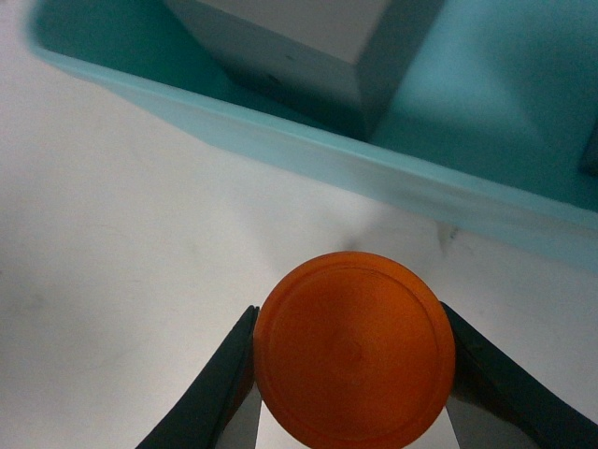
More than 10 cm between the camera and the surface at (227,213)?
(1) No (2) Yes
(2)

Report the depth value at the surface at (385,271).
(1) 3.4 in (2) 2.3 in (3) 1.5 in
(1)

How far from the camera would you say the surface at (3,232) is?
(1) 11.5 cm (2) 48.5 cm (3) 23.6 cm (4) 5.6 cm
(3)

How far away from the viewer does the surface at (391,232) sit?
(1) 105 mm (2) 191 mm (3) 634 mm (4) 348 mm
(2)

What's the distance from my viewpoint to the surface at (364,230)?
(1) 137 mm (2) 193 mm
(2)

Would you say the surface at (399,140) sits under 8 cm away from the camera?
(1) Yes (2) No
(2)

